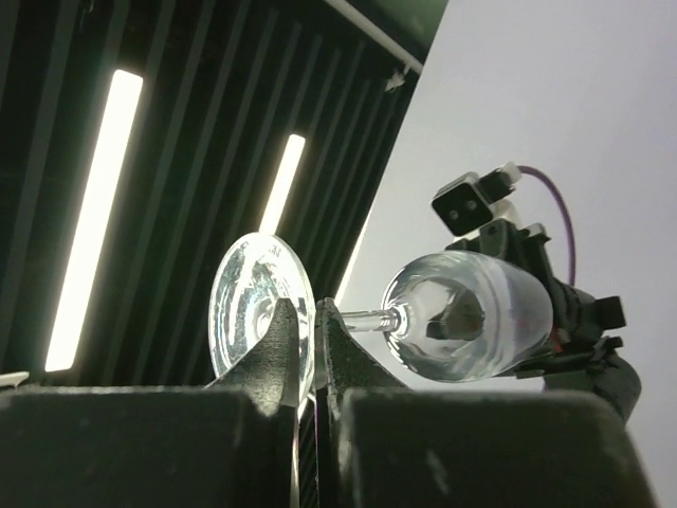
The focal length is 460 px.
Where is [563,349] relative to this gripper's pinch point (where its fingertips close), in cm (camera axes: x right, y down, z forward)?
(19.9, 6.4, 24.5)

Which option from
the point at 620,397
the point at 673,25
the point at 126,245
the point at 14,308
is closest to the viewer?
the point at 620,397

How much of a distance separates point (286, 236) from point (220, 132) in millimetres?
739

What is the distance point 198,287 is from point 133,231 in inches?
19.07

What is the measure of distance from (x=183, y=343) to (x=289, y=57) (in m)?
1.46

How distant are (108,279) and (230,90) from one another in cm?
92.5

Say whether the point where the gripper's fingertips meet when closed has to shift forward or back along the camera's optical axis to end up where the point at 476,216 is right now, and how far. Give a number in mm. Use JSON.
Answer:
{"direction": "forward", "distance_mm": 240}

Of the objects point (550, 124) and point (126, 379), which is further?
point (126, 379)

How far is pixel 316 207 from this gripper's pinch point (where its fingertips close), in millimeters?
2457

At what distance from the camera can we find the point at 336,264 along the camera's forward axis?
2973 millimetres

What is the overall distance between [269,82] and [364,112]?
27.76 inches

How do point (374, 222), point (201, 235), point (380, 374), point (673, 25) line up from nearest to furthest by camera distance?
point (380, 374) < point (673, 25) < point (374, 222) < point (201, 235)

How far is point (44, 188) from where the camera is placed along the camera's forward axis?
154.8 cm

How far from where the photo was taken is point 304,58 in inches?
81.73

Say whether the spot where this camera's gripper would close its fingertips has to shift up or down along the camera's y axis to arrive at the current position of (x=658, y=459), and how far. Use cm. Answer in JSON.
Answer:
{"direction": "down", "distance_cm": 27.0}

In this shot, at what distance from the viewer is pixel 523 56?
0.77m

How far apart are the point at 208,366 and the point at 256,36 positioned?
168.5cm

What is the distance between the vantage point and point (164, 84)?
1.66 m

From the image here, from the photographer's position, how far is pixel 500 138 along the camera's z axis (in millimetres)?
792

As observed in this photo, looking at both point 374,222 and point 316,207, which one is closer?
point 374,222

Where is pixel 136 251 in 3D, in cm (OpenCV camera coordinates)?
(-82.3, -1.1, 182.1)

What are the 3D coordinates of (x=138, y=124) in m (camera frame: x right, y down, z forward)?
(-0.741, -0.478, 1.646)

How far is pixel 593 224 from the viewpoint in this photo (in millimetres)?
710

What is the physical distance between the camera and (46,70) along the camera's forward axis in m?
1.36

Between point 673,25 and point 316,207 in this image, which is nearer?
point 673,25

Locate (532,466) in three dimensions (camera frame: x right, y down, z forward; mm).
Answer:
(13, 14, 32)

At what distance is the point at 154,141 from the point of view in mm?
1715
